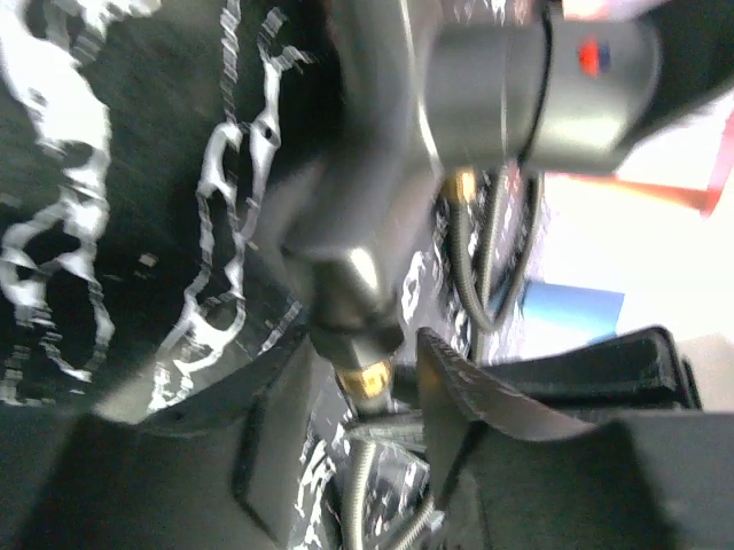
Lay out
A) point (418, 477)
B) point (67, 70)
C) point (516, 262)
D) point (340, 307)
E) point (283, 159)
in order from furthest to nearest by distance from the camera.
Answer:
point (516, 262) → point (418, 477) → point (283, 159) → point (340, 307) → point (67, 70)

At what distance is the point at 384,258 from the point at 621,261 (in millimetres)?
811

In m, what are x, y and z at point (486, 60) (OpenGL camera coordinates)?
(0.036, 0.067, -0.135)

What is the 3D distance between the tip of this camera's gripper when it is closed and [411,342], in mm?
161

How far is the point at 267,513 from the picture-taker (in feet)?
0.265

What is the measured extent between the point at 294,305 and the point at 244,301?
0.096 ft

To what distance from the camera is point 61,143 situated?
9.6cm

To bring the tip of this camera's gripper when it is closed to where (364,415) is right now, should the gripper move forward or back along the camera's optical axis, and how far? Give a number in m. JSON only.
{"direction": "forward", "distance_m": 0.030}

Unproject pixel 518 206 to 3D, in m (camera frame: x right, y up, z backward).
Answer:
(0.167, 0.080, -0.495)

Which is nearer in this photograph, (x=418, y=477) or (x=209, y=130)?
(x=209, y=130)

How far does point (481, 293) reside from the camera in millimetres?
405

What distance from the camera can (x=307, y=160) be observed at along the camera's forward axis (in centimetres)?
16.9

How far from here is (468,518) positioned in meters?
0.073

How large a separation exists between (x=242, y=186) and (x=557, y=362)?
5.58 inches

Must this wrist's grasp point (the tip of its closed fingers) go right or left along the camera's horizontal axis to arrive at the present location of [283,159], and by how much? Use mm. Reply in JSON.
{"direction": "left", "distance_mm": 28}

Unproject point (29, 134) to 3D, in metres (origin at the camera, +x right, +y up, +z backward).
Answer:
(-0.070, 0.030, -0.091)

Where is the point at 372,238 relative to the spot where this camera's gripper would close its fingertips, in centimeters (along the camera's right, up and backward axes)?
(0.3, 3.0, 2.7)

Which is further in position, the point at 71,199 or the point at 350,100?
the point at 350,100

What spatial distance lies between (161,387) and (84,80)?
85 mm

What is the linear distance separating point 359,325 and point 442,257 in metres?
0.197

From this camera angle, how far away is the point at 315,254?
0.391 feet

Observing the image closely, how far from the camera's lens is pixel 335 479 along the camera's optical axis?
0.835ft

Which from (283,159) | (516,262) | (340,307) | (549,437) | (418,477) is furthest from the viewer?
(516,262)

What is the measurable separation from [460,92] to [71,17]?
0.329ft

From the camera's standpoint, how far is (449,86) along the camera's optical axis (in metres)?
0.136

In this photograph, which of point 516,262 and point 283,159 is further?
point 516,262

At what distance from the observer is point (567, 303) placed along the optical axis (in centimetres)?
63.3
